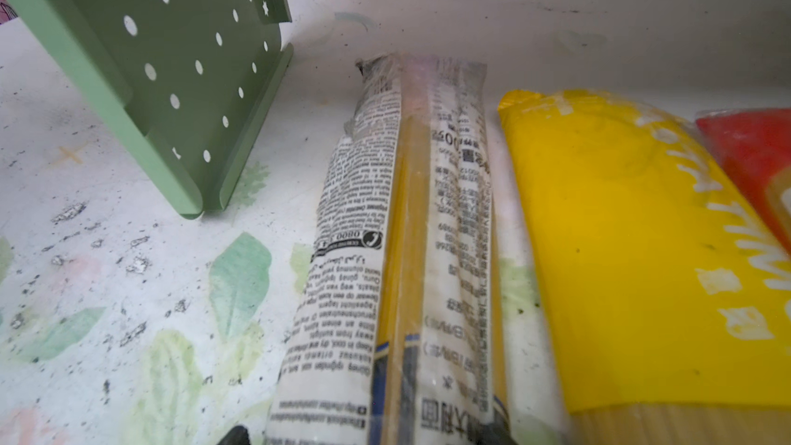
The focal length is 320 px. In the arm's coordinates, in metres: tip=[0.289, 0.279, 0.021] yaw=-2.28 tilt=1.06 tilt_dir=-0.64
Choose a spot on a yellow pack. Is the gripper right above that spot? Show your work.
Yellow pack: pixel (684, 308)
Going straight down, the gripper lands at: (361, 444)
Offset right in the image ≈ 0.095 m
Offset up in the image ≈ 0.029 m
Image right, in the arm's axes = (cos(yaw), sin(yaw)) = (cos(-2.28), sin(-2.28)) = (-0.651, -0.759)
Image up, in the arm's axes = (-sin(yaw), cos(yaw)) = (0.759, -0.651)
Move = offset right × image right + offset up × image up = 0.095 × (-0.651, -0.759) + 0.029 × (0.759, -0.651) = (-0.040, -0.091) m
Goal = tip + move = (0.289, 0.279) + (-0.040, -0.091) = (0.249, 0.188) m
Distance to move = √((-0.040)² + (-0.091)²) = 0.099 m
Lined up (within 0.02 m)? 0.099 ≥ 0.02, so no
